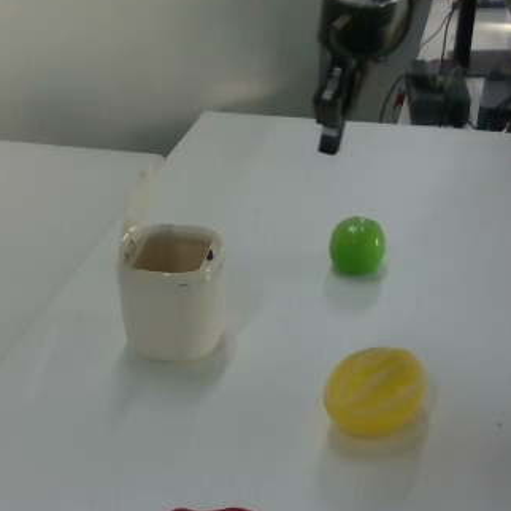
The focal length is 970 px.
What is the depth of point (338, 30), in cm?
99.2
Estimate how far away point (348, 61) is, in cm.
100.8
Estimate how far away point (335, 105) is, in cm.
101.5
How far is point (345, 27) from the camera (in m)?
0.986
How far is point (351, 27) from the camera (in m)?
0.984
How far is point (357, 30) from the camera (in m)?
0.984
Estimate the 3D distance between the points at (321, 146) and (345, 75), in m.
0.105
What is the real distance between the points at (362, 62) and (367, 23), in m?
0.074
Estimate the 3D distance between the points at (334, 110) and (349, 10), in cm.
10.0
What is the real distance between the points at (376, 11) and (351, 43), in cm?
3.9
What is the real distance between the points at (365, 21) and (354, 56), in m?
0.037
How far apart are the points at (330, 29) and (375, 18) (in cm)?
4.6
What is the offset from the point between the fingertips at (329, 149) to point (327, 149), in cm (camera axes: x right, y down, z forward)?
-0.4, 0.3, -1.4
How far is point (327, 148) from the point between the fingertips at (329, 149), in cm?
1.7
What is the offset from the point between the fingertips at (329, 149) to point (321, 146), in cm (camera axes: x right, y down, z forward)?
-1.2, -0.1, -1.3
